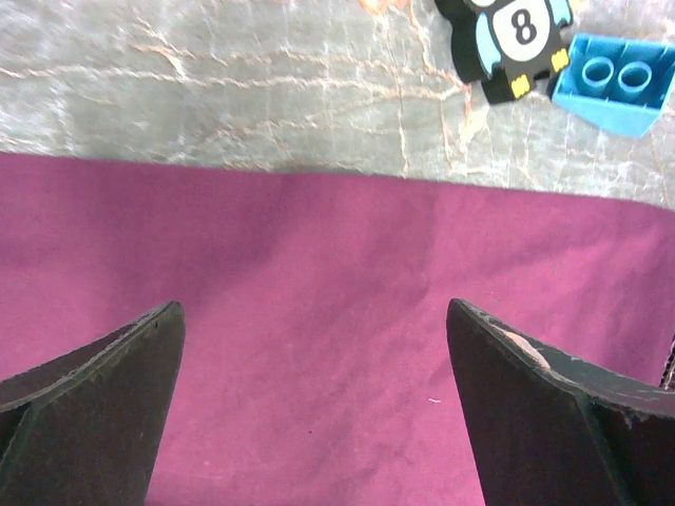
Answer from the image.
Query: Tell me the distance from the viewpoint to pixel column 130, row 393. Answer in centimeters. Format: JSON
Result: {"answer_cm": 10.4}
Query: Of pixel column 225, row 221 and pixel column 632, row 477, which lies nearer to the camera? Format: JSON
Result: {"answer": "pixel column 632, row 477"}
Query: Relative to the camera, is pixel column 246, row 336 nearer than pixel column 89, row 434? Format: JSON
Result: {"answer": false}
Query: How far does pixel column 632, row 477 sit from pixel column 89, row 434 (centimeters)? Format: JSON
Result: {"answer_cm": 9.1}
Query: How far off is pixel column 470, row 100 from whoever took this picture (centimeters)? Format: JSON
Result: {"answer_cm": 22.1}
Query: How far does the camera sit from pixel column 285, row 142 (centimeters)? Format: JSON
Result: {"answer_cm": 19.3}
